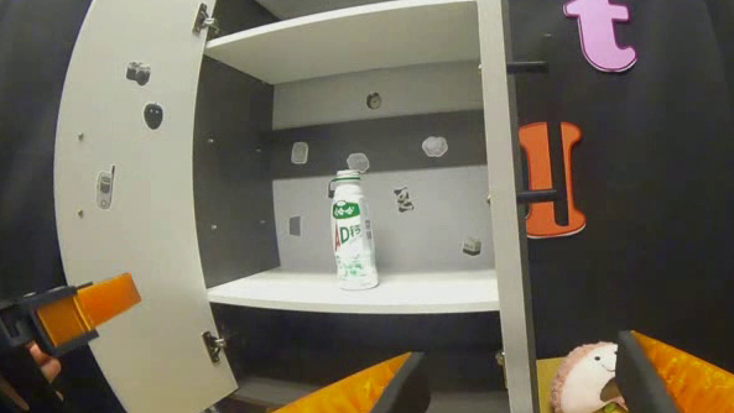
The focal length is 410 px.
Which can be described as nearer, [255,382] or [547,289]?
[255,382]

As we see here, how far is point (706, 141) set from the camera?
0.717 m

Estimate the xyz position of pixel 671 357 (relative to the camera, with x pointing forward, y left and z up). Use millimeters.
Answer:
(95, -95, -62)

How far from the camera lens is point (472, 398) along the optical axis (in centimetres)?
58.8

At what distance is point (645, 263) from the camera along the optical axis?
0.808 m

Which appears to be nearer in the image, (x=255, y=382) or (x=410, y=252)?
(x=255, y=382)

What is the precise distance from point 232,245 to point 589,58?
3.173 feet

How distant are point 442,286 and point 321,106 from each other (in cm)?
52.0

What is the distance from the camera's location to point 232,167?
29.91 inches

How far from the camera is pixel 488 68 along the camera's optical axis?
0.771 feet

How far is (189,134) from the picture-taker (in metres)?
0.627

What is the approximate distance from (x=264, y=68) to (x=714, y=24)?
47.06 inches

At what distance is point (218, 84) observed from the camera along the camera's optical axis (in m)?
0.696

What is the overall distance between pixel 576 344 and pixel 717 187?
61.8 centimetres

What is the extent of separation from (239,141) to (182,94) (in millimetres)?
201

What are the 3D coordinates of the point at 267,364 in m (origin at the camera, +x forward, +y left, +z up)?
(0.736, 0.223, -0.350)

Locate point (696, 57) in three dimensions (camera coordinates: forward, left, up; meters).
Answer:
(0.711, -0.839, 0.460)

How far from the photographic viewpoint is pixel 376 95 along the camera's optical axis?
0.825 metres

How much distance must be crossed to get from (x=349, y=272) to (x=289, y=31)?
440 mm

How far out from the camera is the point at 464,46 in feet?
2.135
